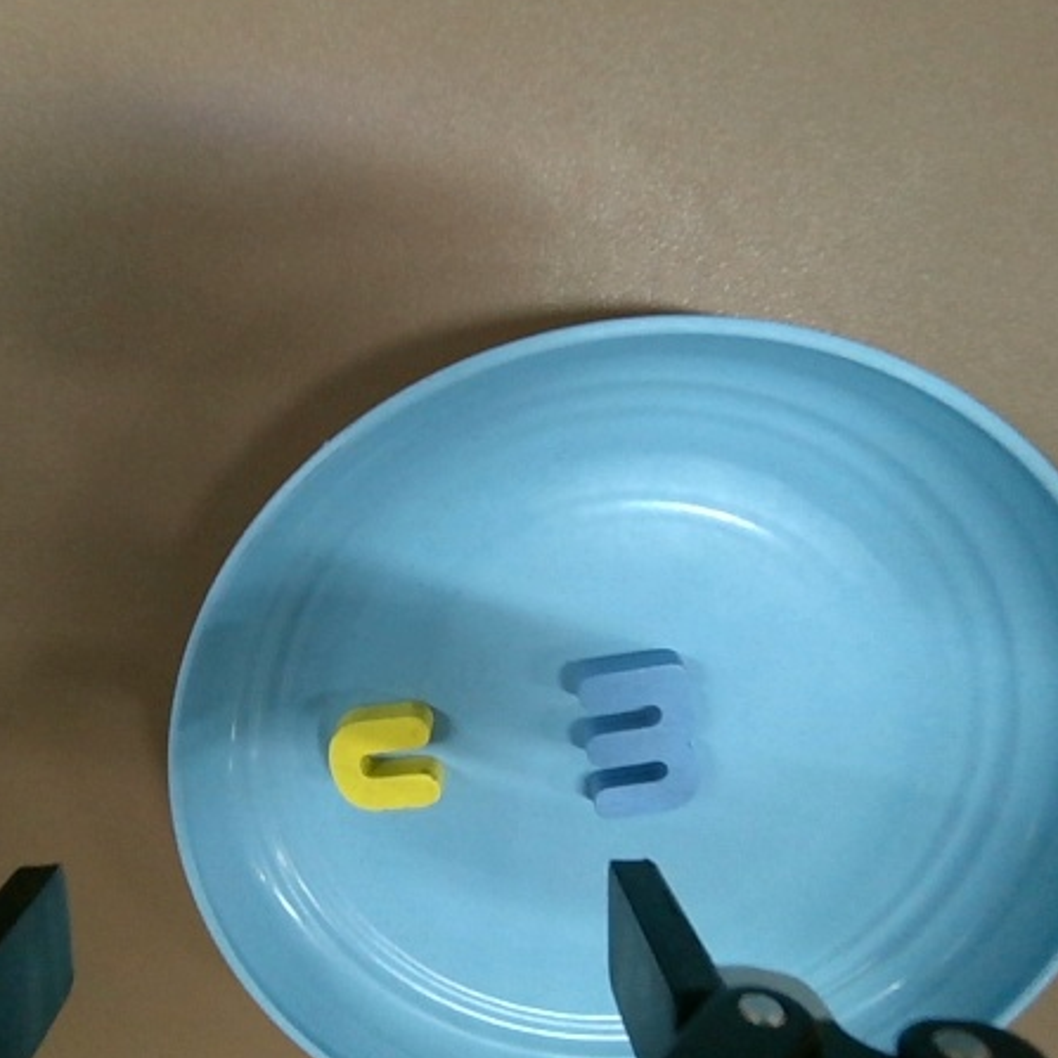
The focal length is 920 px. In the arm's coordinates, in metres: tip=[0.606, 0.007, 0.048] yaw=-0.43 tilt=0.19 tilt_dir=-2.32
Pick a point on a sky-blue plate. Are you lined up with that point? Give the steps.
Sky-blue plate: at (867, 491)
Spot straight below the gripper: (361, 755)
Offset right in the image ≈ 0.104 m
Offset up in the image ≈ 0.060 m
Image right, in the arm's axes = (cos(yaw), sin(yaw)) = (cos(-0.43), sin(-0.43)) = (0.909, -0.417)
Image up, in the arm's axes = (-sin(yaw), cos(yaw)) = (0.417, 0.909)
Move = offset right × image right + offset up × image up = 0.104 × (0.909, -0.417) + 0.060 × (0.417, 0.909) = (0.120, 0.011) m
New position = tip + move = (0.606, 0.007) + (0.120, 0.011) = (0.726, 0.018) m
Distance to move = √(0.120² + 0.011²) = 0.121 m
Lined up (within 0.02 m)? 0.121 ≥ 0.02, so no
